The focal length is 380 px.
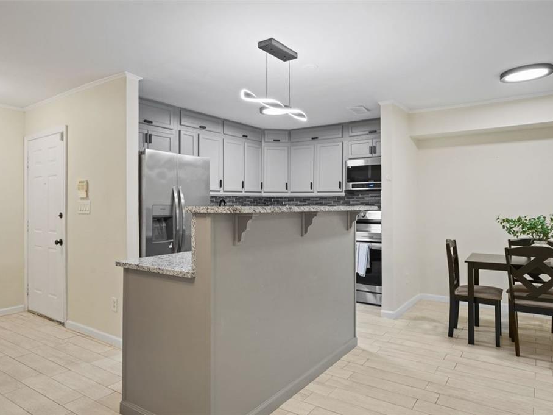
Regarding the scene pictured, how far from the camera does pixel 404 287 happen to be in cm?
478

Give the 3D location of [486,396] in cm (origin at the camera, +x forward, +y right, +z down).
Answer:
(261, 143, 128)

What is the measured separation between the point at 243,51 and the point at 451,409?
114 inches

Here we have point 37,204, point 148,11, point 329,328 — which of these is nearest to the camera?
point 148,11

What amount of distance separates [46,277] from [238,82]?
316 centimetres

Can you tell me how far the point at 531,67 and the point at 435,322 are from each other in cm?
271

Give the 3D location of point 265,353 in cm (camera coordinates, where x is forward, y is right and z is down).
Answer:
(239, -7, 92)

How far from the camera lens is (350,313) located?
3.52 meters

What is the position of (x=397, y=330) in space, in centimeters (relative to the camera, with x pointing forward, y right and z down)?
(402, 127, 129)

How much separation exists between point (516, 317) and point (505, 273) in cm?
166

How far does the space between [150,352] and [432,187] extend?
170 inches

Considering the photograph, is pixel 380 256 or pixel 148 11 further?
pixel 380 256

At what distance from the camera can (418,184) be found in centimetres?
534

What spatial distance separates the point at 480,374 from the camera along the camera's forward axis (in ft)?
9.68

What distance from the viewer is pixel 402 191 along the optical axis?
15.7 feet

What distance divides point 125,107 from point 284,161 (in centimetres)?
311

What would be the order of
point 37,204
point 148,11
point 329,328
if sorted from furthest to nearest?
point 37,204, point 329,328, point 148,11

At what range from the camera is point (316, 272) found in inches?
117

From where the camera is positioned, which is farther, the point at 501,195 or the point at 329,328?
the point at 501,195

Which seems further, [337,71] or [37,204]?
[37,204]

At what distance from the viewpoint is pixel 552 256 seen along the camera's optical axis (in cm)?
306

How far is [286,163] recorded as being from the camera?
614 cm

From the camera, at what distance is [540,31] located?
2.72 metres
